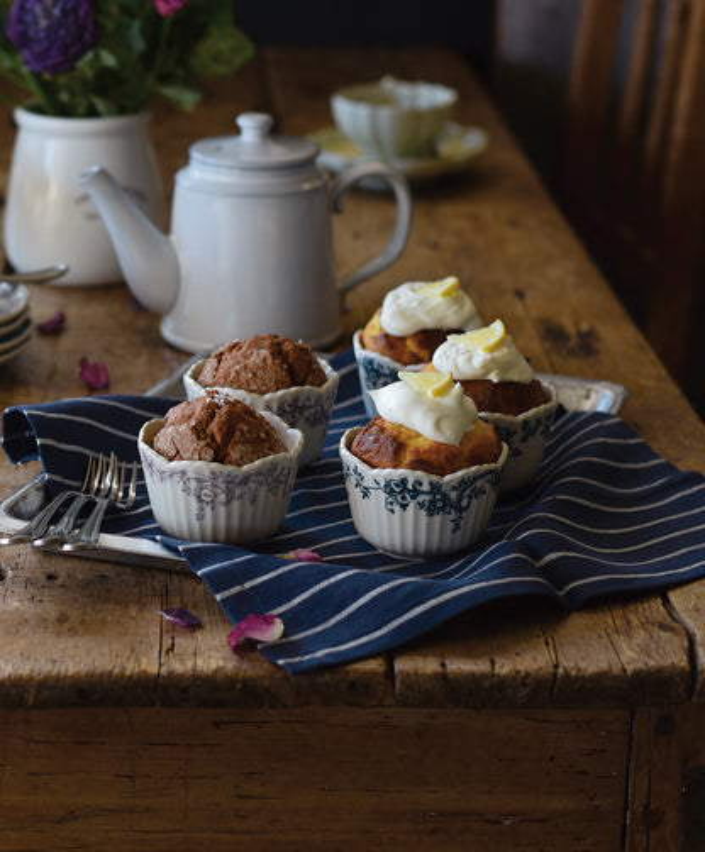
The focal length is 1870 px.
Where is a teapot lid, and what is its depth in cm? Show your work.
Pixel: (255, 146)
Opposite edges: (192, 146), (317, 146)
Size in the image = 317 - 192 = 125 px
True size ~ 8.2 cm
Depth = focal length * true size / size in the image = 1870 * 8.2 / 125 = 122.7 cm
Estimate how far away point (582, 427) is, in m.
1.107
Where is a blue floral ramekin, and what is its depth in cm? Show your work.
Pixel: (419, 505)
Opposite edges: (348, 497), (490, 512)
Size in the image = sqrt((490 - 348)**2 + (512 - 497)**2) = 143 px
True size ~ 7.4 cm
Depth = focal length * true size / size in the image = 1870 * 7.4 / 143 = 96.8 cm
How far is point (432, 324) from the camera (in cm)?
109.9
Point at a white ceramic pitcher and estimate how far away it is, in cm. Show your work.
Pixel: (243, 239)
Opposite edges: (117, 253), (409, 222)
Size in the image = sqrt((409 - 117)**2 + (253 - 222)**2) = 294 px
True size ~ 19.3 cm
Depth = focal length * true size / size in the image = 1870 * 19.3 / 294 = 122.8 cm
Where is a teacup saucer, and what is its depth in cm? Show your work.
Pixel: (410, 168)
Opposite edges: (319, 154), (485, 149)
Size in the image = sqrt((485 - 319)**2 + (154 - 149)**2) = 166 px
True size ~ 15.8 cm
Depth = focal length * true size / size in the image = 1870 * 15.8 / 166 = 178.0 cm
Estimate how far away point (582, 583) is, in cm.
94.7
